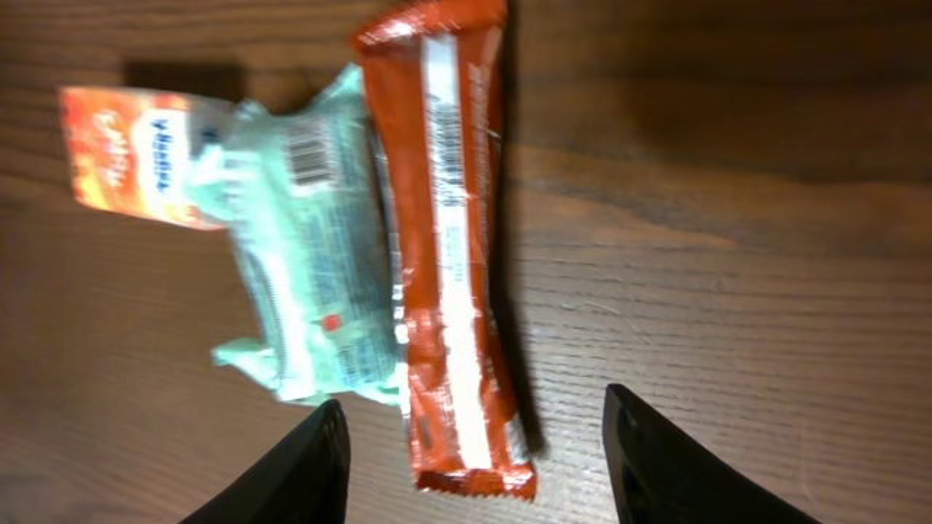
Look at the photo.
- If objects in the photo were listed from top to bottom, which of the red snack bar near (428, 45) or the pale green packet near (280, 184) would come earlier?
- the red snack bar
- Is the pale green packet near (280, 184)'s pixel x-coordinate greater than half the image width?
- no
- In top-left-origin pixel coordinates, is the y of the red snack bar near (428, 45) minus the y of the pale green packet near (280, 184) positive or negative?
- negative
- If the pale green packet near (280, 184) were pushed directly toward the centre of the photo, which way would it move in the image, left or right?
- right
